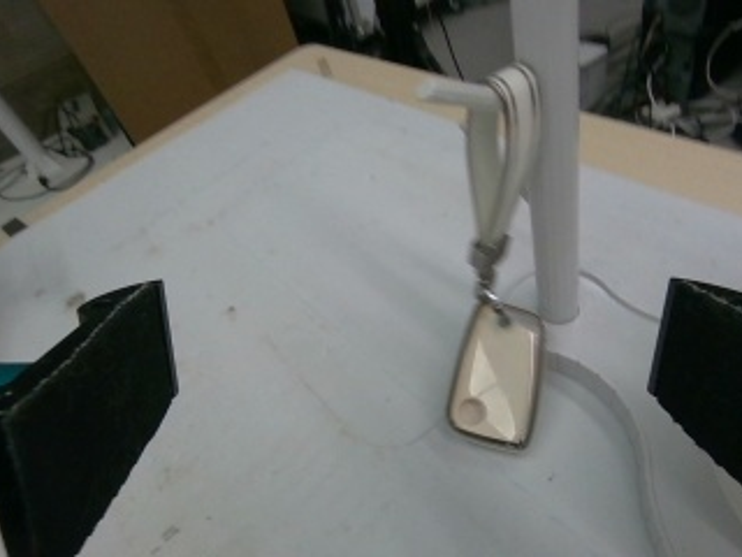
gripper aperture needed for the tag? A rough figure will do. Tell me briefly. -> I'd put it at 4 cm.
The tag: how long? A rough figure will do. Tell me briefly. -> close to 7 cm
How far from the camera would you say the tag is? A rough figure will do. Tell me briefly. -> The camera is 24 cm from the tag.
